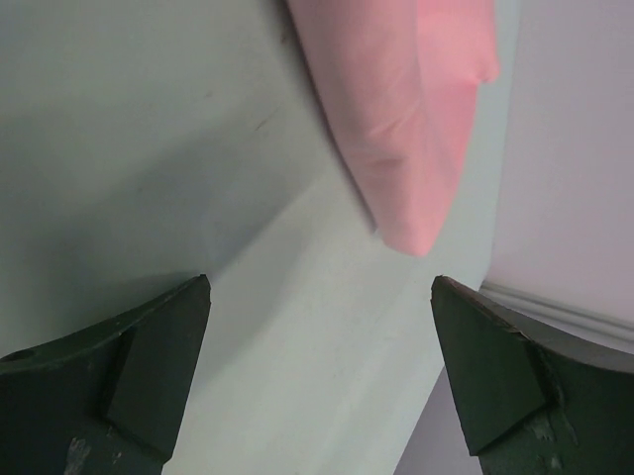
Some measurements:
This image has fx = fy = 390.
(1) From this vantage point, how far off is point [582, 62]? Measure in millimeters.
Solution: 470 mm
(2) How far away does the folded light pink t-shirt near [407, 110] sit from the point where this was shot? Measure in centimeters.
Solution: 17.0 cm
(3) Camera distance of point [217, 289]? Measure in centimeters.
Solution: 16.4 cm
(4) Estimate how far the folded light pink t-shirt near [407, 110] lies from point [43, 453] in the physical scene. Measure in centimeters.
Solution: 16.4 cm
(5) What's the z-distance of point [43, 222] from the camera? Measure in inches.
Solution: 4.1 in
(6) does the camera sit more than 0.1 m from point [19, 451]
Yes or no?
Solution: no
